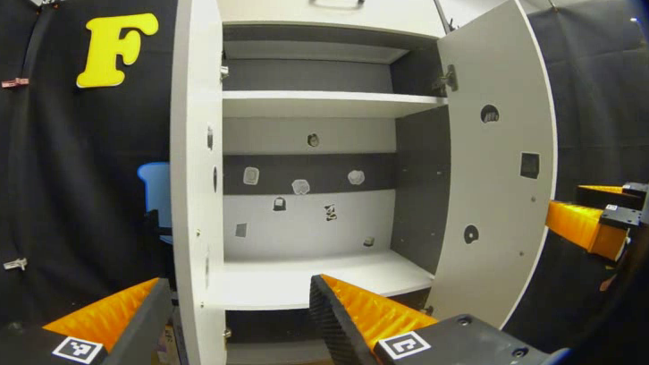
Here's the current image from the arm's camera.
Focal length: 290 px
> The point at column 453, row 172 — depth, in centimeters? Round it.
57 centimeters
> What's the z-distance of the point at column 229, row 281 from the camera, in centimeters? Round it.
65 centimeters
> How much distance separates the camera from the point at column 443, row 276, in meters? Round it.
0.57 meters
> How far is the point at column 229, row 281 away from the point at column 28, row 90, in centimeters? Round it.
97 centimeters
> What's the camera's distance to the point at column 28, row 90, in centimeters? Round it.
51 centimeters
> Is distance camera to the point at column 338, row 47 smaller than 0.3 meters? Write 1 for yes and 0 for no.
0
